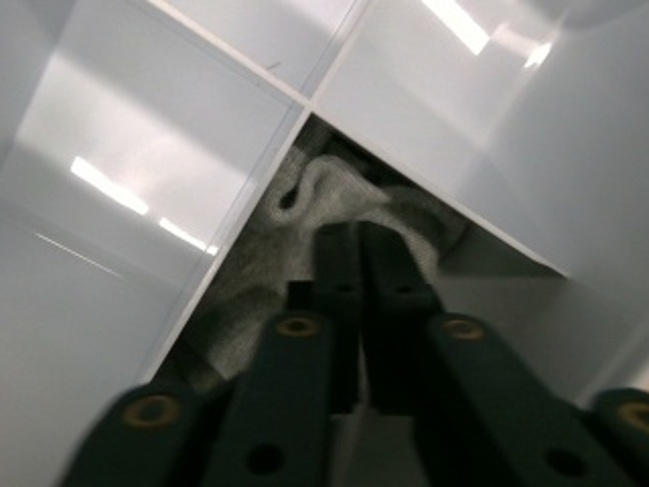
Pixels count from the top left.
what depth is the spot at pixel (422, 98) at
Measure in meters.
Maybe 0.127 m.

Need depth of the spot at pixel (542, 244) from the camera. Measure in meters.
Maybe 0.100 m.

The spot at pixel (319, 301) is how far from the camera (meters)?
The camera is 0.076 m from the spot at pixel (319, 301).

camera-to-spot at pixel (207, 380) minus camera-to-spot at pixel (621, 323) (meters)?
0.041 m behind.

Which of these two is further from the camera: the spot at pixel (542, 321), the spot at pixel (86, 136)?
That's the spot at pixel (86, 136).

